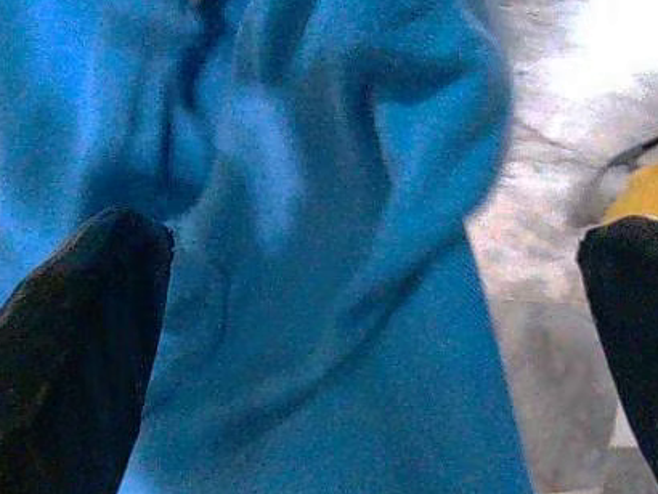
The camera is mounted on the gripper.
Prompt: Work out which of the spot at pixel <103, 246> and the spot at pixel <567, 454> is closer to the camera.
A. the spot at pixel <103, 246>
B. the spot at pixel <567, 454>
Response: A. the spot at pixel <103, 246>

Prompt: What's the z-distance of the spot at pixel <657, 270> from the camera?
A. 0.052 m
B. 0.085 m
C. 0.020 m
D. 0.032 m
Response: B. 0.085 m

Prompt: I want to know how far the spot at pixel <47, 374> is from the spot at pixel <517, 241>.
A. 0.296 m
B. 0.554 m
C. 1.937 m
D. 1.036 m
Response: D. 1.036 m

